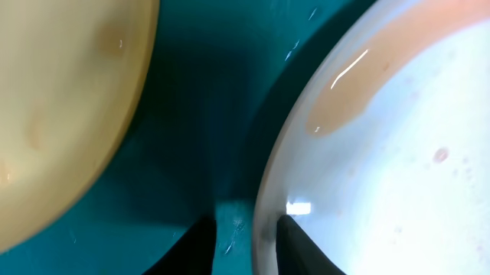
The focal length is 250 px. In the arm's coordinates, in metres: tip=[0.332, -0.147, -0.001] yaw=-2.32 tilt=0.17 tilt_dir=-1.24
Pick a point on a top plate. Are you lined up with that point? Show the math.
Top plate: pixel (77, 44)
Going straight down, the gripper lands at: (243, 220)
Gap right in the image ≈ -0.049 m
Gap up in the image ≈ 0.064 m
Image right, in the arm's axes = (cos(yaw), sin(yaw)) = (cos(-2.32), sin(-2.32)) = (-0.681, -0.732)
Image up, in the arm's axes = (-sin(yaw), cos(yaw)) = (0.732, -0.681)
Move = gap right × image right + gap up × image up = -0.049 × (-0.681, -0.732) + 0.064 × (0.732, -0.681) = (0.080, -0.008) m
Goal = tip + move = (0.332, -0.147) + (0.080, -0.008) = (0.412, -0.155) m
Length of the move = √(0.080² + (-0.008)²) = 0.080 m
Lined up (within 0.02 m)? 0.080 ≥ 0.02, so no
